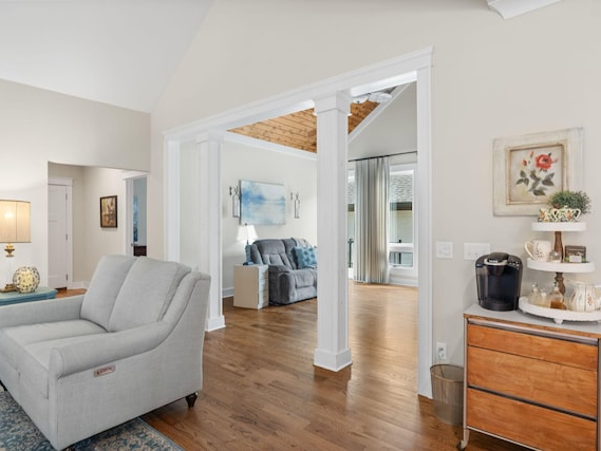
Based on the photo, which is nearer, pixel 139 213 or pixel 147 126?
pixel 147 126

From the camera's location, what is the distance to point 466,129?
249 centimetres

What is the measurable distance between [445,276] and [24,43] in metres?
4.61

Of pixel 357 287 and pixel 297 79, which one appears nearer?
pixel 297 79

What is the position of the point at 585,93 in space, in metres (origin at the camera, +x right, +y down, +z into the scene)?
(1.60, -0.74, 2.08)

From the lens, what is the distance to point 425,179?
8.70ft

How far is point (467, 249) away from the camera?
2.47m

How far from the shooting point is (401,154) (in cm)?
734

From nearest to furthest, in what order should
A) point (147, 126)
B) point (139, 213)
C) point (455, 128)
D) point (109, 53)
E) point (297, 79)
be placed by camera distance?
point (455, 128), point (297, 79), point (109, 53), point (147, 126), point (139, 213)

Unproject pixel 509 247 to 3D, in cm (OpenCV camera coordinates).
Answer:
(131, 14, 231)

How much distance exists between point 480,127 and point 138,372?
262 cm

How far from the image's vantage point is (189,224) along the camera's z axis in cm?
546

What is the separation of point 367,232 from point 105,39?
5467 mm

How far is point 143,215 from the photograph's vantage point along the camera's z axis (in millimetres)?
8415

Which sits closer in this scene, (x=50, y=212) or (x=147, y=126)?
(x=147, y=126)

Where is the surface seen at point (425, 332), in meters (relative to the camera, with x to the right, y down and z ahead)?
(0.89, 0.76, 2.65)

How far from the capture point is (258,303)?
17.9 feet

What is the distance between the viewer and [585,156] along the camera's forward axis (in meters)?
2.07

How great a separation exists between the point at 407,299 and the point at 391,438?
4012 mm

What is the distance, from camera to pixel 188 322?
2.44 metres

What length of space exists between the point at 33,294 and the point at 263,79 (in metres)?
3.05

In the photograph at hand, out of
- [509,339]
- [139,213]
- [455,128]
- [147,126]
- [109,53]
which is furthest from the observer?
[139,213]

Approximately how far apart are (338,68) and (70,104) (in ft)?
11.2
